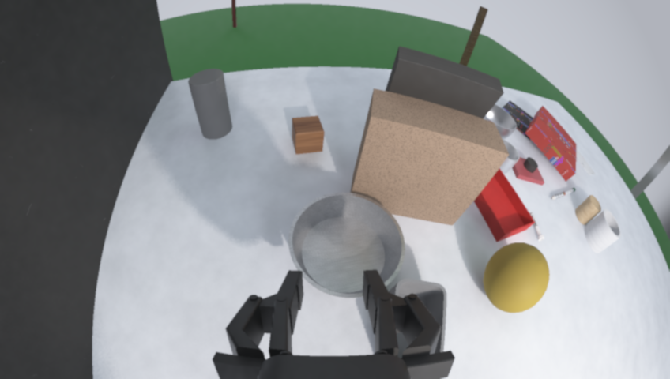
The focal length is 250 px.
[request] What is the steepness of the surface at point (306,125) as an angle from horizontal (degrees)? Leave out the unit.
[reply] 0
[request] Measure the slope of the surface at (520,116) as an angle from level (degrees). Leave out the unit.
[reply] 0
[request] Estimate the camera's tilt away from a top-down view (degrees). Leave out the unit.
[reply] 39
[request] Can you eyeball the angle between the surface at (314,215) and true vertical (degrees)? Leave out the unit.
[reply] 18
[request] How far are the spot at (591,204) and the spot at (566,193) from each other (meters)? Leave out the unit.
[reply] 0.057
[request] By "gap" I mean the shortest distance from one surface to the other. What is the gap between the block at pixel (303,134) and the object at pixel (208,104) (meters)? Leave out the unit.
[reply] 0.084
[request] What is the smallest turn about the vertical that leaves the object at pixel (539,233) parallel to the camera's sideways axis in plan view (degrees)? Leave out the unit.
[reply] 89
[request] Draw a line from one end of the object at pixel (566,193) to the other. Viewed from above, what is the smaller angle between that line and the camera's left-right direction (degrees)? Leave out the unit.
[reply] 14
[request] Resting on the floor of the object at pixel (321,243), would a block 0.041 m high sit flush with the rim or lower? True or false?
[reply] false
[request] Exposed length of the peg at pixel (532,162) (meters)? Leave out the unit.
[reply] 0.012
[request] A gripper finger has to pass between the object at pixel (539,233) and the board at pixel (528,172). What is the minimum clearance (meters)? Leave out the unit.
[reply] 0.068
